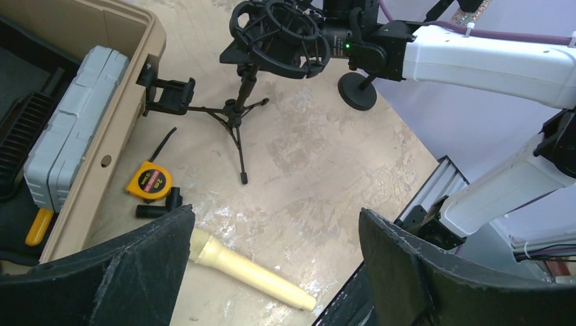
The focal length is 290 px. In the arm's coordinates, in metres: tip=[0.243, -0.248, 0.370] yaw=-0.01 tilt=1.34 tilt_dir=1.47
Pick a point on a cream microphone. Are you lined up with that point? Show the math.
Cream microphone: at (210, 254)
Where the gripper would land if lowered straight down: (201, 281)
Offset right in the image ≈ 0.005 m
Offset up in the image ≈ 0.033 m
Image right, in the arm's axes = (cos(yaw), sin(yaw)) = (cos(-0.01), sin(-0.01)) = (1.000, -0.010)
Image up, in the arm's axes = (-sin(yaw), cos(yaw)) = (0.010, 1.000)
Move = offset right × image right + offset up × image up = 0.005 × (1.000, -0.010) + 0.033 × (0.010, 1.000) = (0.005, 0.033) m
New position = tip + move = (0.243, -0.248) + (0.005, 0.033) = (0.248, -0.215) m
Distance to move = √(0.005² + 0.033²) = 0.033 m
Lined up (within 0.02 m)? 0.033 ≥ 0.02, so no
